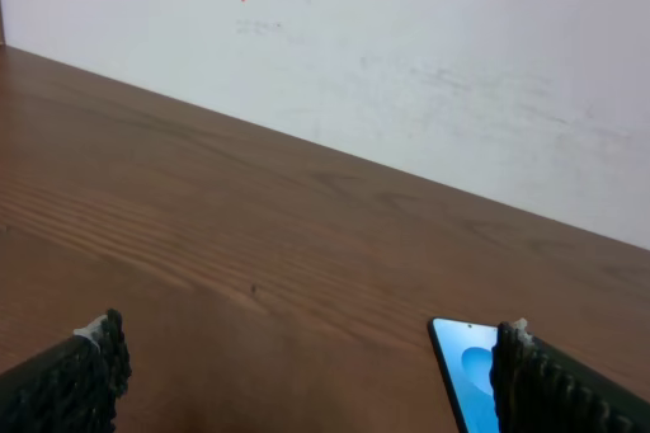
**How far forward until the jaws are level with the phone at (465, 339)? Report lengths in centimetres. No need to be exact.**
19 centimetres or so.

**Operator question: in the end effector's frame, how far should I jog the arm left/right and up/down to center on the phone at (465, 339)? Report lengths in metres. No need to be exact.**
The in-plane displacement from the gripper axis to the phone at (465, 339) amounts to 0.13 metres to the right and 0.18 metres down.

